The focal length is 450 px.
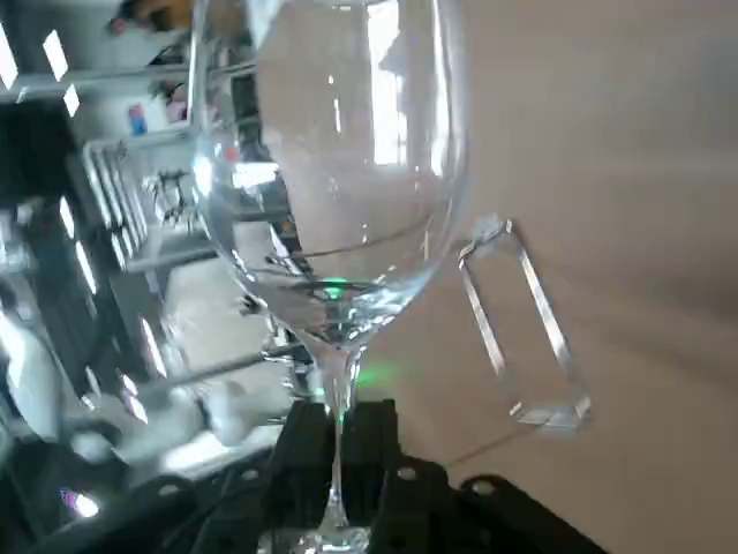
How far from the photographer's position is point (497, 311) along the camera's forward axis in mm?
495

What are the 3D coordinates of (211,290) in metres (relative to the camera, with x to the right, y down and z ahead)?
(-1.752, 0.092, 4.847)

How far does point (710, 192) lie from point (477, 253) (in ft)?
0.850

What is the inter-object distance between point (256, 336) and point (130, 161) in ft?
6.898

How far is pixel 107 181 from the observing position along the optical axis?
13.950 feet

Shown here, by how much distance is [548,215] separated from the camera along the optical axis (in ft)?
1.260

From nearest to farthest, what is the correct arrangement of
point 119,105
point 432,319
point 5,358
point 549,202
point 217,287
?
point 549,202
point 432,319
point 5,358
point 119,105
point 217,287

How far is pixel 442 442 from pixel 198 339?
4382mm

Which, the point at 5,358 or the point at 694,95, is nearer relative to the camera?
the point at 694,95

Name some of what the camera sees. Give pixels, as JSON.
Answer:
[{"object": "goblet", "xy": [334, 173]}]

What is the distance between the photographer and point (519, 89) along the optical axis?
376mm

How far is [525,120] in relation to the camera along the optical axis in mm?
380

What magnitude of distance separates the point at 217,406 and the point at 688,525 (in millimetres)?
1142

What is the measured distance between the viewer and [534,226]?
405 millimetres

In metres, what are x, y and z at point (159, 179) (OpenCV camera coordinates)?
(-2.138, -1.027, 4.455)

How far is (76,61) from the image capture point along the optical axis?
3832mm

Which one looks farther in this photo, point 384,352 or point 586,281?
point 384,352

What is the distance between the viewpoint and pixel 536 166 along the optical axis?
38.2cm
